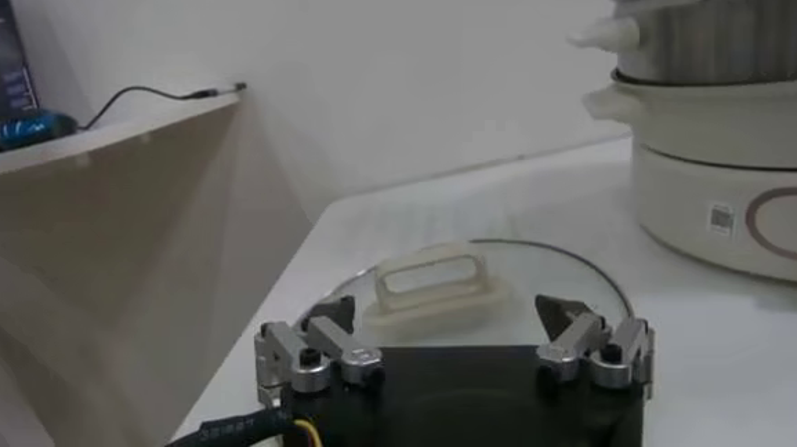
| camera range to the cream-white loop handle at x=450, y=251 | 13.6 inches |
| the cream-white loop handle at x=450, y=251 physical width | 1.7 inches |
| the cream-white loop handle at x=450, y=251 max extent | 3.5 inches |
